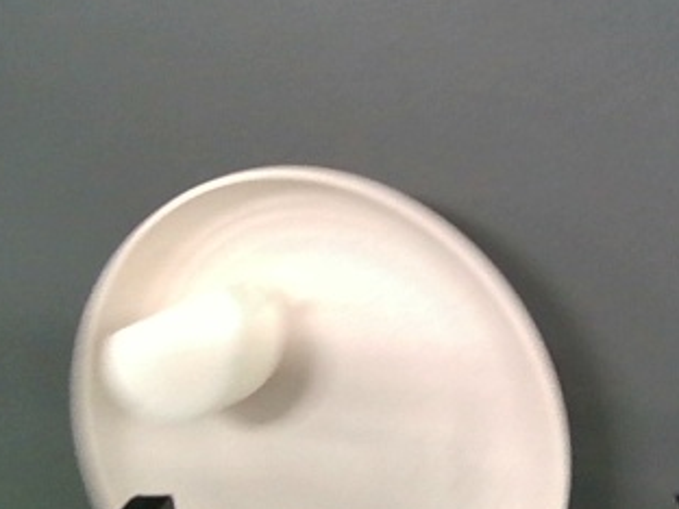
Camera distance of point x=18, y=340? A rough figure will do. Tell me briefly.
Its depth is about 39 cm.
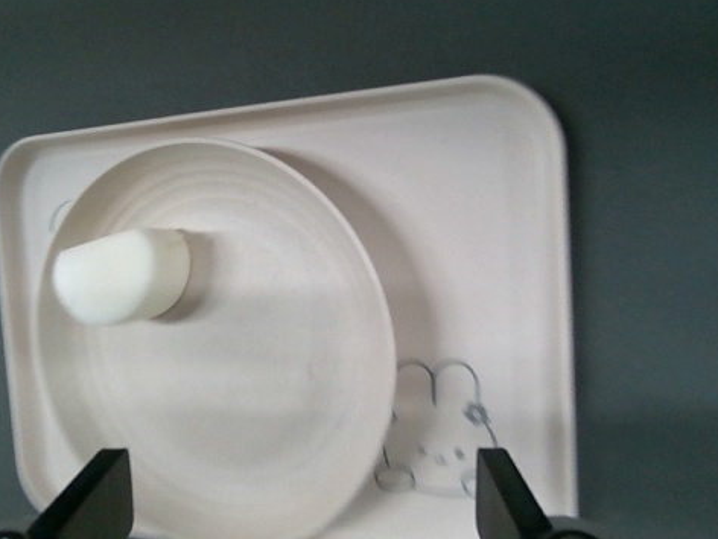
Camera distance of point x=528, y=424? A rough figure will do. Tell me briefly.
Its depth is about 25 cm.
